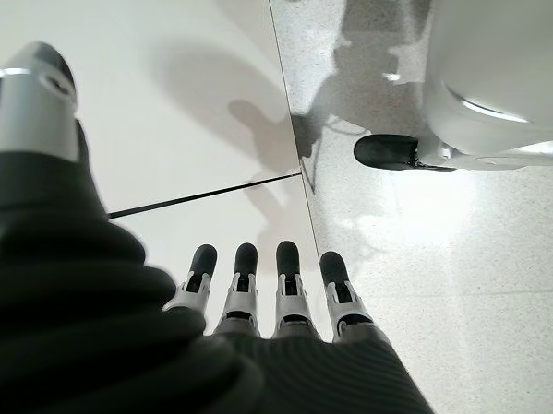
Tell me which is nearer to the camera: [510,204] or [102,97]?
[102,97]

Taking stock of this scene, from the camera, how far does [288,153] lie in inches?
20.02

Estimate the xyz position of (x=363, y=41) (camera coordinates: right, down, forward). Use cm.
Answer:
(16.3, -31.7, 56.4)

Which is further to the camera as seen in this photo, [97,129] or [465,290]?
[465,290]

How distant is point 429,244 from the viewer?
1.970 ft

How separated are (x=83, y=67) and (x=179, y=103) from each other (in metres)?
0.08

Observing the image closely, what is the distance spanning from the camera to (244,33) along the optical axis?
1.256 ft

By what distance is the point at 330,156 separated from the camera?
0.60 meters

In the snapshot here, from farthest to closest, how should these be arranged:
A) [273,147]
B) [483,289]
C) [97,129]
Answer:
[483,289]
[273,147]
[97,129]

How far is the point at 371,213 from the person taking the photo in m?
0.61

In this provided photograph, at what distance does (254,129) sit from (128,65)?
7.99 inches

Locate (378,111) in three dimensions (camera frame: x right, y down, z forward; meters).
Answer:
(0.195, -0.187, 0.578)

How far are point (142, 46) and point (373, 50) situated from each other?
1.637ft

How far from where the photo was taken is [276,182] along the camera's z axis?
424 millimetres

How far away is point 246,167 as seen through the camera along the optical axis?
1.084ft

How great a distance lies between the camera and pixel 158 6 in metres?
0.21

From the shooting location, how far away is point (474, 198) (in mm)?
580

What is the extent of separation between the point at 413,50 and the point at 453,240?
36.4 centimetres

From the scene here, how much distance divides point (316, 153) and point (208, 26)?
1.183 ft

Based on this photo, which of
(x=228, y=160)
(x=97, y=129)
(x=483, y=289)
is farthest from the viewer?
(x=483, y=289)

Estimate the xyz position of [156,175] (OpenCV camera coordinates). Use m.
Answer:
(-0.079, -0.021, 0.186)

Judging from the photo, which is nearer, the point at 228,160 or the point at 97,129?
the point at 97,129

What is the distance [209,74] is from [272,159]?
0.17m
